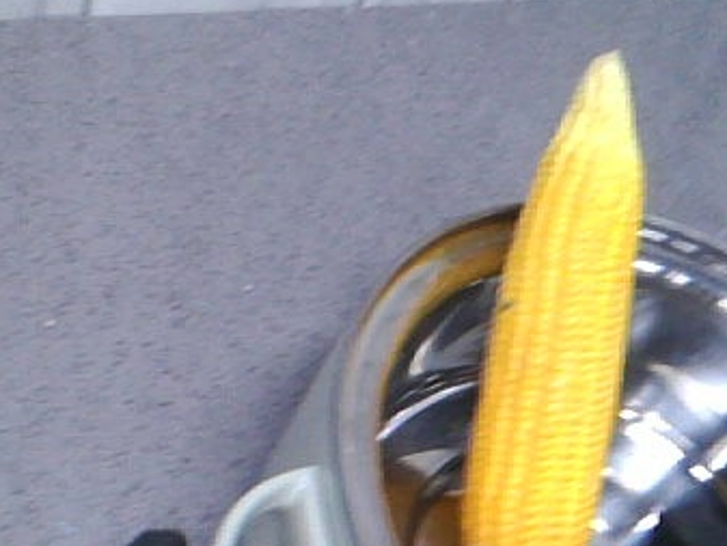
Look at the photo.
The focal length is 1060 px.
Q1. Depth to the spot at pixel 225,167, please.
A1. Somewhere near 56.7 centimetres.

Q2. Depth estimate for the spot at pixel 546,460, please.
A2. Roughly 36.0 centimetres.

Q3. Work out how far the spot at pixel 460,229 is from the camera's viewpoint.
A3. The spot at pixel 460,229 sits about 37.8 centimetres away.

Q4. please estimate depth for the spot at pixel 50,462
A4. Roughly 42.7 centimetres from the viewpoint.

